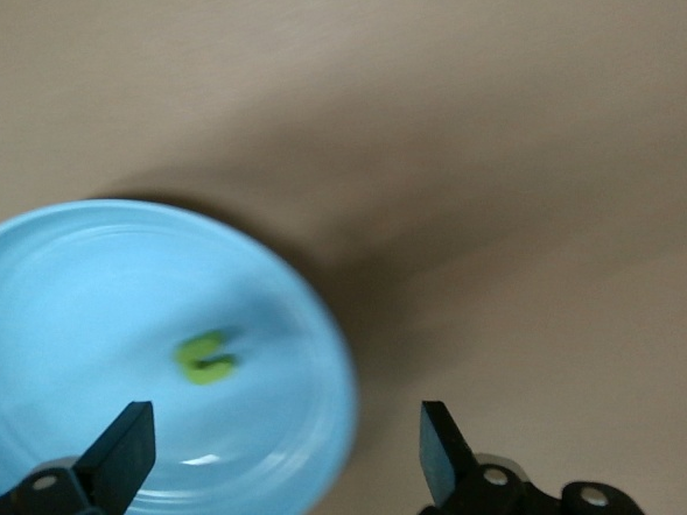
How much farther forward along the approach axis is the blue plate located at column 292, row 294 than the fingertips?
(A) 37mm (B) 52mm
A
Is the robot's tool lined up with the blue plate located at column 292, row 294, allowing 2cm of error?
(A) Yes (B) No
B
